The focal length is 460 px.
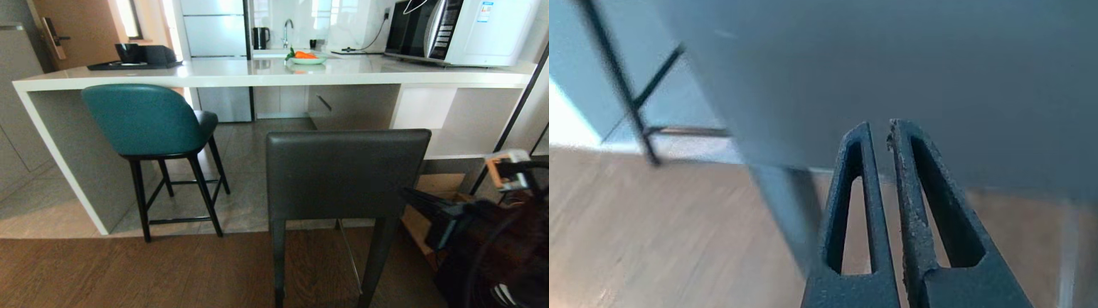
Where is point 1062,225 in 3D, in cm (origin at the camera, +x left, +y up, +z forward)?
(-48.4, -14.6, 89.9)

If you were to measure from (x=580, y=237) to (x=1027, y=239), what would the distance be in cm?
108.1

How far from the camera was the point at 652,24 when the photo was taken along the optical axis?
1.58m

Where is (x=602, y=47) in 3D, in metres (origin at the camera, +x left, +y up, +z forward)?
(0.492, 0.239, 1.060)

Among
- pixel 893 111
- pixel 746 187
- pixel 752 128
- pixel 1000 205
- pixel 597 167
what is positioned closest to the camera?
pixel 893 111

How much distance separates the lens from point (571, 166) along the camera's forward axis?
1.43m

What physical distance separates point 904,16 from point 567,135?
1547 millimetres

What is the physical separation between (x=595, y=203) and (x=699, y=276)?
441mm

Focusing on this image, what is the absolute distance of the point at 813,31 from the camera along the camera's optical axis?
29.9 cm

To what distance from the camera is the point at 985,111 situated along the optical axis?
0.29 m

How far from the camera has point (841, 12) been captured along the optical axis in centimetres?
28.0

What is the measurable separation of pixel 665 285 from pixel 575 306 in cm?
21.6

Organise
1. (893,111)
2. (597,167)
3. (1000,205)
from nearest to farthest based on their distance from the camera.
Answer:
1. (893,111)
2. (1000,205)
3. (597,167)

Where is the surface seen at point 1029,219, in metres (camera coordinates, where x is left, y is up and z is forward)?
(-0.430, -0.137, 0.932)

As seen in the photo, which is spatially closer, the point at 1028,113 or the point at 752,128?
the point at 1028,113

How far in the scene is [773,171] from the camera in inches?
17.89

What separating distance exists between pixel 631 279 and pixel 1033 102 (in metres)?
1.05

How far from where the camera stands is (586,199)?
1.31m

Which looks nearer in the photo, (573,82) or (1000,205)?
(1000,205)

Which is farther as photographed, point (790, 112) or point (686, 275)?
point (686, 275)

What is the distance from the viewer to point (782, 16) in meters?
0.30

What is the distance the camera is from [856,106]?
0.33 metres

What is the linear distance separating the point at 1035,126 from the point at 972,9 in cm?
9.1
